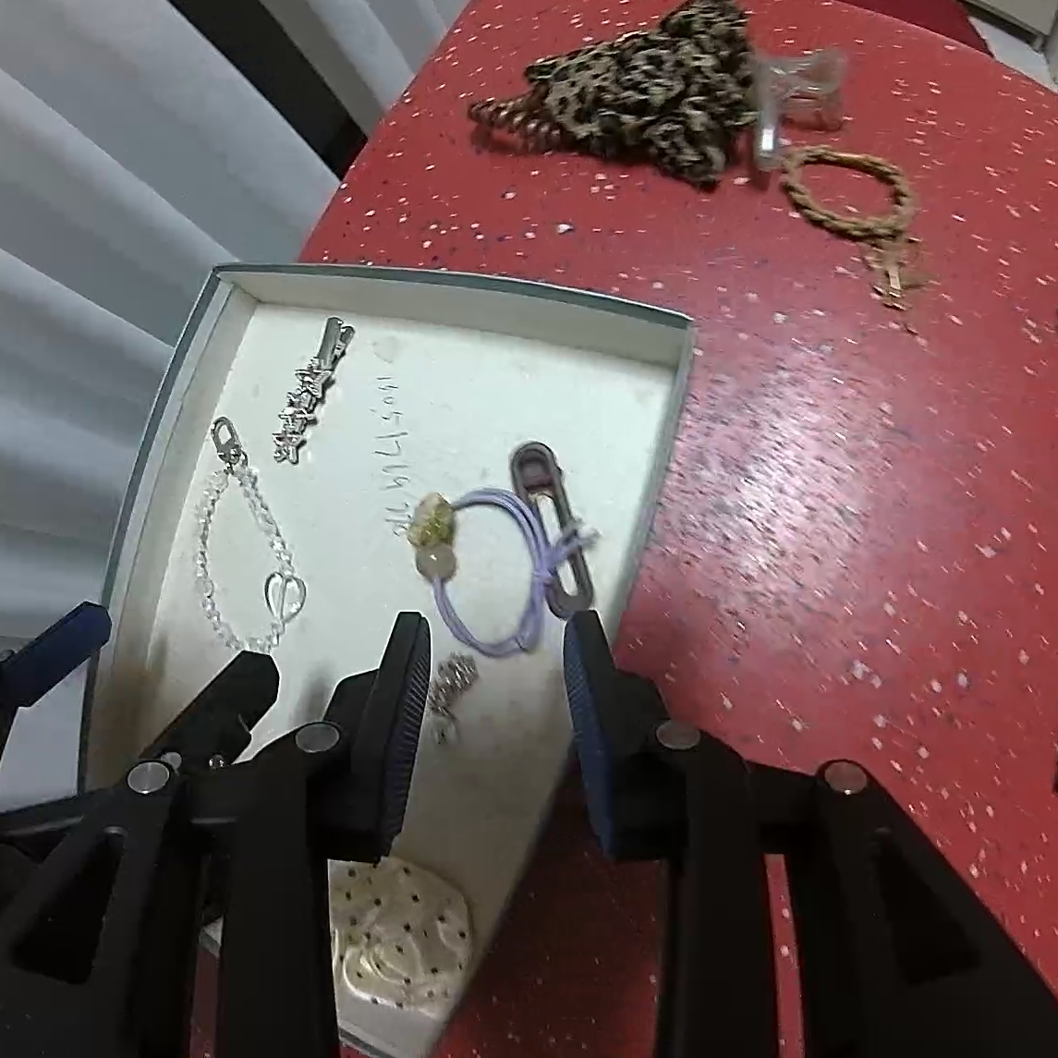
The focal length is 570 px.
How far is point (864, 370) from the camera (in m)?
0.167
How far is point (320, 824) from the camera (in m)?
0.067
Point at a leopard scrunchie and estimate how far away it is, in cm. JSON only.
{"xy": [648, 89], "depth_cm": 17.8}
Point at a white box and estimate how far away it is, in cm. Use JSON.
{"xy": [454, 285], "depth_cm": 18.7}
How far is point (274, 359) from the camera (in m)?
0.242
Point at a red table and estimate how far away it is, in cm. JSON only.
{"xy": [879, 504], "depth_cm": 15.8}
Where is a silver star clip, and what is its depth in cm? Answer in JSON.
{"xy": [310, 403], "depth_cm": 22.8}
